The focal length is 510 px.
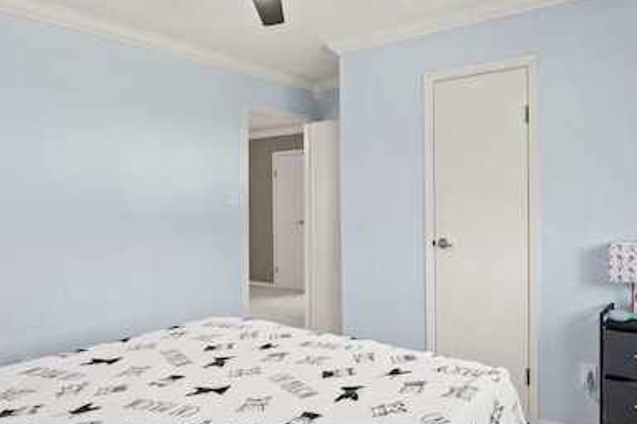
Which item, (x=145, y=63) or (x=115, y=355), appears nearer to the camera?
(x=115, y=355)

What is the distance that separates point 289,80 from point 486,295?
9.26 ft

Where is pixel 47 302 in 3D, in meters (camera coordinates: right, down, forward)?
(-1.61, 0.53, 3.35)

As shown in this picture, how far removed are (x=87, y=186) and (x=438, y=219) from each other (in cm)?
230

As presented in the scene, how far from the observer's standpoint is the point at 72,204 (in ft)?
11.3

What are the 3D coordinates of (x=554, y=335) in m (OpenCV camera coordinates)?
(1.35, 0.70, 2.79)

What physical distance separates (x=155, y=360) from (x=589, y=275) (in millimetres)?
2183

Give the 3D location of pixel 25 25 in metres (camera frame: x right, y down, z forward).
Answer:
(-1.74, -1.13, 3.25)

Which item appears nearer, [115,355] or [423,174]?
[115,355]

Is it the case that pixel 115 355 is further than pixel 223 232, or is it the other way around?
pixel 223 232

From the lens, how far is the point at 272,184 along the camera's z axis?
7639 millimetres

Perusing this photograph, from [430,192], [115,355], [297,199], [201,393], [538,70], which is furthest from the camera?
[297,199]

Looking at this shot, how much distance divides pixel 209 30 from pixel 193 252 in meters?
1.67

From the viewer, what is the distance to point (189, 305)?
410 centimetres

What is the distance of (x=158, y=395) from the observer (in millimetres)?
1788

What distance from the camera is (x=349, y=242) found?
3836mm

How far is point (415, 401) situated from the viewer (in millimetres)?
1587

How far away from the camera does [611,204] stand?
8.37 ft

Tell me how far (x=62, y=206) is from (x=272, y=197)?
4330 millimetres

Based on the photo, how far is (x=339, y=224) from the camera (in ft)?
14.5

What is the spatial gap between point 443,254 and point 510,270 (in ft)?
1.51

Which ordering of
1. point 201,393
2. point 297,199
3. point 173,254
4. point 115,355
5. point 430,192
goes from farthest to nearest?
point 297,199, point 173,254, point 430,192, point 115,355, point 201,393

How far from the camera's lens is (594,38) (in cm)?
258
